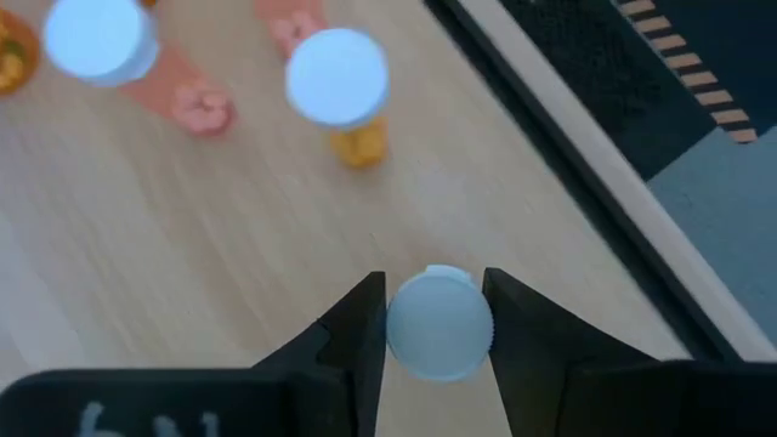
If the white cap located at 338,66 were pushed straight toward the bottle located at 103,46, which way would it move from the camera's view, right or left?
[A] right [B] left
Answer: B
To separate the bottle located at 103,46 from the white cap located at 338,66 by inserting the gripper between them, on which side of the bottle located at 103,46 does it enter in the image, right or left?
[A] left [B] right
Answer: B
